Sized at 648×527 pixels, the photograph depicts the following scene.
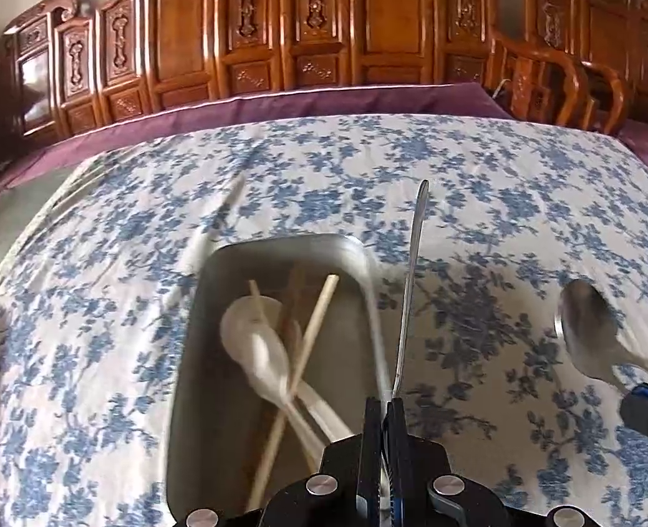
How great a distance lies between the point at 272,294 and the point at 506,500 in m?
0.213

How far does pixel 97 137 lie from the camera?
1.112 metres

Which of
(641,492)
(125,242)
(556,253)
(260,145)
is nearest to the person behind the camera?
(641,492)

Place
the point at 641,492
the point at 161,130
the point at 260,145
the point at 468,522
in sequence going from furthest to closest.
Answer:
the point at 161,130, the point at 260,145, the point at 641,492, the point at 468,522

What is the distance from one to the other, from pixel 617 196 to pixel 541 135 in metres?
0.194

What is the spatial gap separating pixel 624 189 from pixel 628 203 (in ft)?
0.149

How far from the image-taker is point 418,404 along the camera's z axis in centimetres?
23.4

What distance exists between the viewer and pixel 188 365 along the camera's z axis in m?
0.218

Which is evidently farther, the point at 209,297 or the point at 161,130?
the point at 161,130

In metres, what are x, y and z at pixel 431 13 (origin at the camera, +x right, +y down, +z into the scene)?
(0.304, -0.823, 1.016)

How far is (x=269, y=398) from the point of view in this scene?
0.217 meters

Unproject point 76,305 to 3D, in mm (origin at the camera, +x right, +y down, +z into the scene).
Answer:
(-260, 34, 338)

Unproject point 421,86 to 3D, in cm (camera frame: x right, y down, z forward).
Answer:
(28.6, -57.0, 109.8)

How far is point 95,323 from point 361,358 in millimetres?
252

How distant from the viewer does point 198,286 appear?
259 millimetres

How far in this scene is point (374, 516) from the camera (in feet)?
0.223

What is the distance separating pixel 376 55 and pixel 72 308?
1124 mm

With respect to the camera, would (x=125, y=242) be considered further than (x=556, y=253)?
Yes

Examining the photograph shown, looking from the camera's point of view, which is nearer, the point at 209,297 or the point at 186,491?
the point at 186,491

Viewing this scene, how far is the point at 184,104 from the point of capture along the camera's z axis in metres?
1.199

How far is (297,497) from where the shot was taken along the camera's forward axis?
0.070 meters

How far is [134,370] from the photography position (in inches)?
10.80

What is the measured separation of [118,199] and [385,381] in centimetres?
45.2
